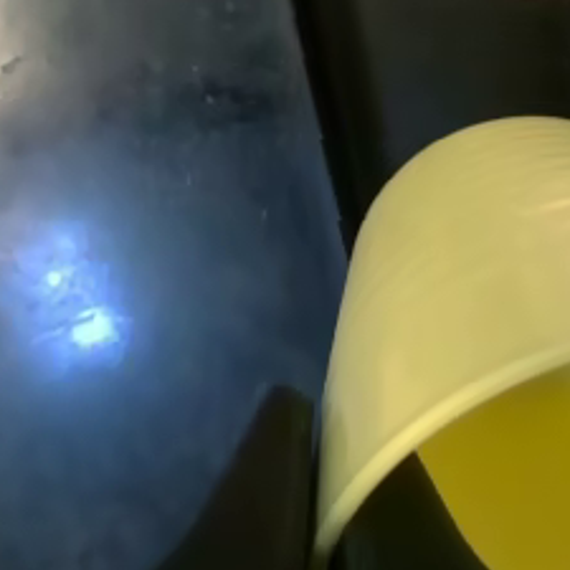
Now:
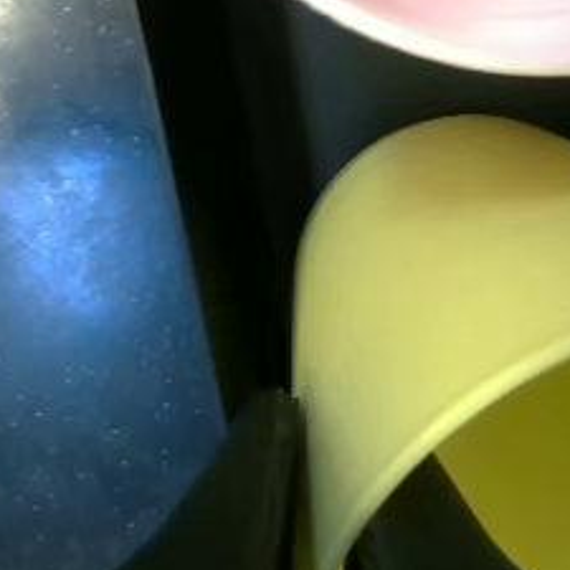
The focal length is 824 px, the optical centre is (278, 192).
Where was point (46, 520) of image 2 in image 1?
[191, 403]
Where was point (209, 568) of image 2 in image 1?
on the gripper
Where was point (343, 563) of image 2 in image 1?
on the gripper
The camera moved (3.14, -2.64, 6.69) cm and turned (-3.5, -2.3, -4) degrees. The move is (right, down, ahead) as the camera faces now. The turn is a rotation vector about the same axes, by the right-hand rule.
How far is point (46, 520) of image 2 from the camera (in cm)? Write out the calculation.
Match in image 1: (191, 403)
Lens distortion: small
Corrected for the turn = (191, 403) rotated by (3.5, 2.3, 4) degrees = (213, 344)
Disparity in y = 344 − 520 = -176 px
Pixels from centre = 344 − 192 = 152 px
Depth = (focal length × move down − pixels from centre × move ahead) ÷ disparity = (824 × (-2.64) − 152 × 6.69) ÷ (-176) = (-2175.36 − 1016.88) ÷ (-176) = -3192.24 ÷ (-176) = 18.1 cm
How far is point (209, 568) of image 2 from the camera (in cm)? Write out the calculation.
Match in image 1: it moves with the camera, so can't triangulate
Depth ≈ 6.7 cm
